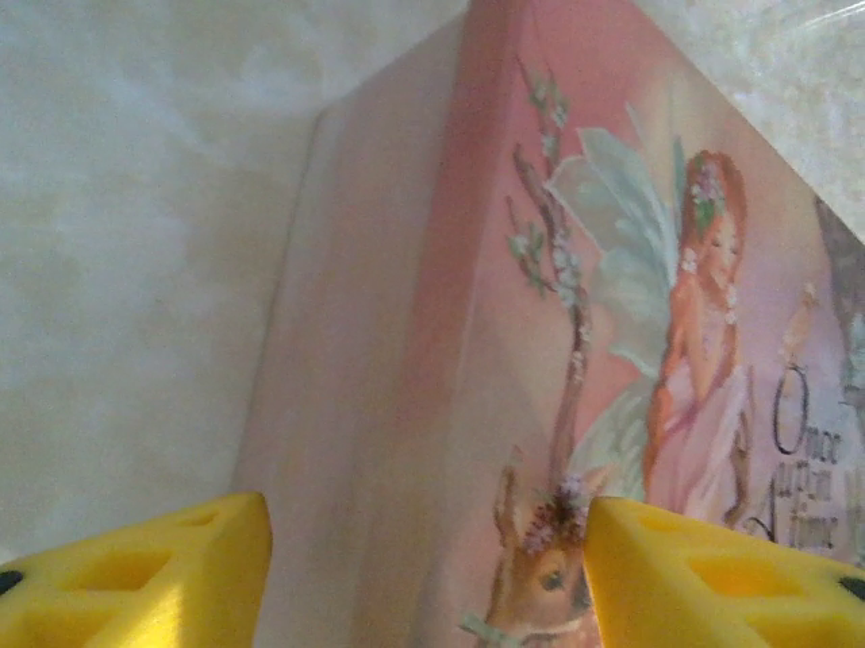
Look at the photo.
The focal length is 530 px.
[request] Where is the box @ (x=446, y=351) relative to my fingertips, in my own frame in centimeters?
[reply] Shift 0.3 cm to the right, 3.3 cm up and 0.2 cm forward.
